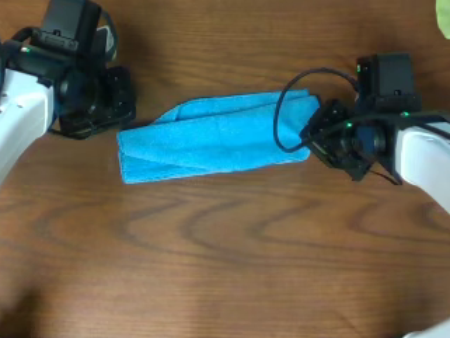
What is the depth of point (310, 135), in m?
0.826
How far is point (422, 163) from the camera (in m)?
0.611
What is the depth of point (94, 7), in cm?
69.2
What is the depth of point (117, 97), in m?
0.763
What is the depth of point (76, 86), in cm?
64.2
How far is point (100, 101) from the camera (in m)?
0.740
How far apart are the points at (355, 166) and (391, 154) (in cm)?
18.2
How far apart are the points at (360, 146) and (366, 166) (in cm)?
8.9
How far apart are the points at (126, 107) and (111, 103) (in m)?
0.021
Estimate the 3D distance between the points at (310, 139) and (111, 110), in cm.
26.4
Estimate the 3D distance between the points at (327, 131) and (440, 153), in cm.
25.5
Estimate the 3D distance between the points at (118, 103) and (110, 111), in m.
0.015
